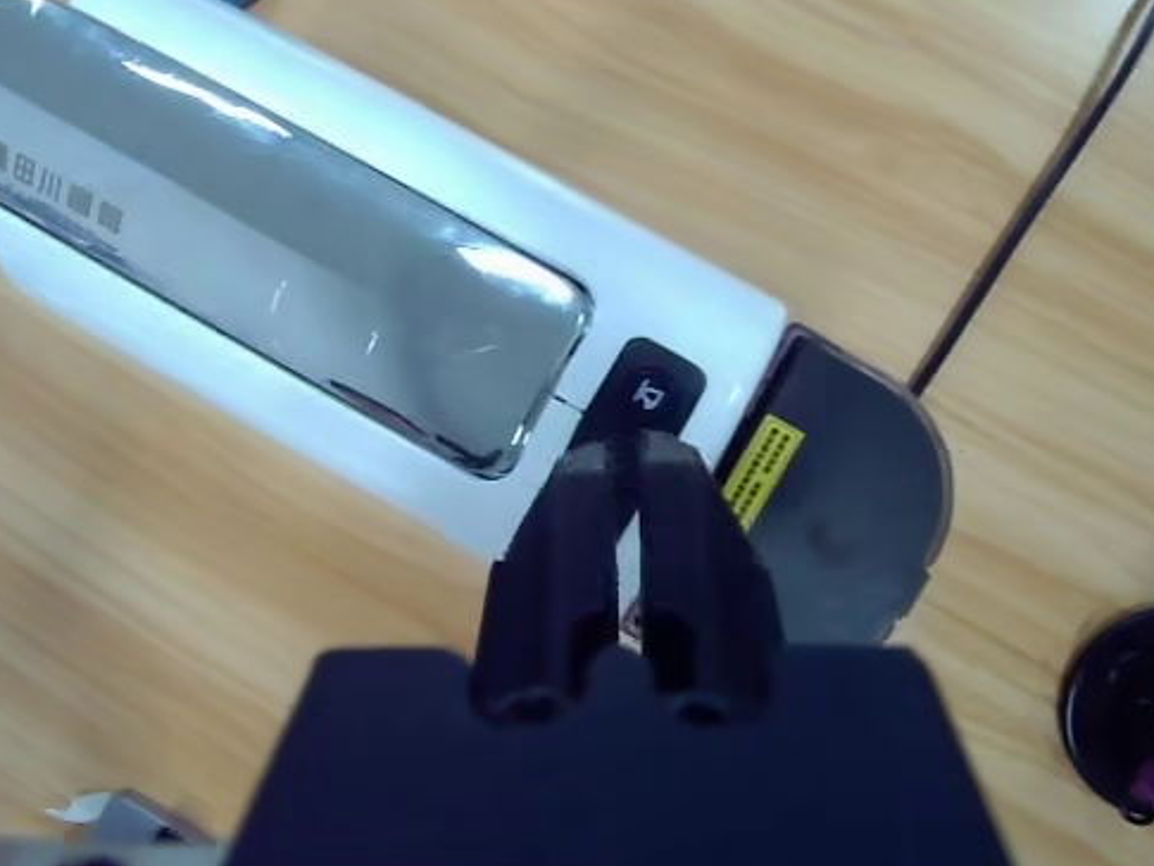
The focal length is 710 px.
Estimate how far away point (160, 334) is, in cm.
17.2
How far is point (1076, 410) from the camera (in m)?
0.358
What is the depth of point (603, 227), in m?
0.170
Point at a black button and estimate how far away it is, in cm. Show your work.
Location: (653, 388)
Opposite edges: (600, 386), (678, 431)
Size in the image = sqrt((678 - 600)**2 + (431 - 386)**2) = 90 px
Physical size ~ 2.0 cm
Depth = focal length * physical size / size in the image = 710 * 2.0 / 90 = 15.8 cm
